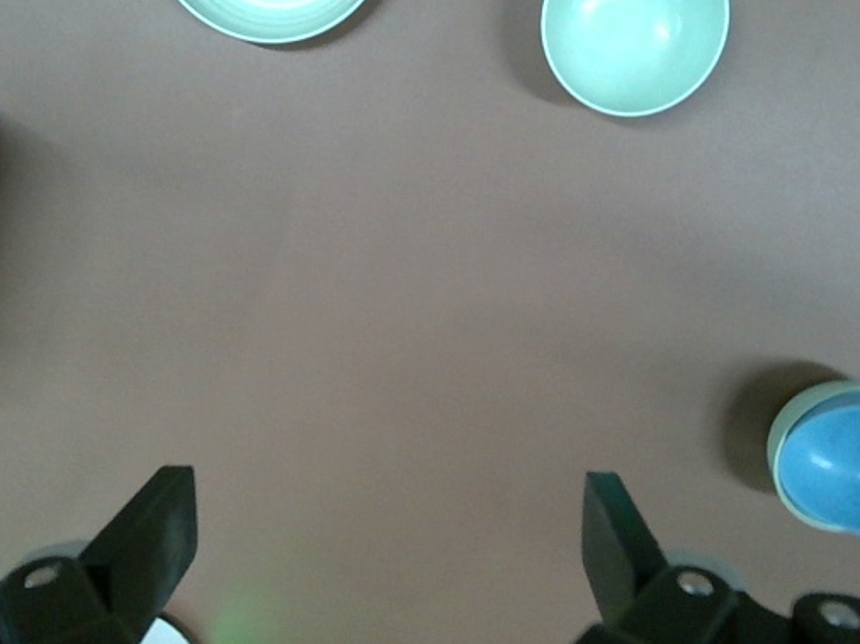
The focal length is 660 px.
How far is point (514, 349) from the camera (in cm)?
59.8
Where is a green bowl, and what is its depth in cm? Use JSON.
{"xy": [636, 0], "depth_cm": 51.3}
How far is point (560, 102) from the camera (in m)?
0.545
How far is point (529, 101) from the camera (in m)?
0.546
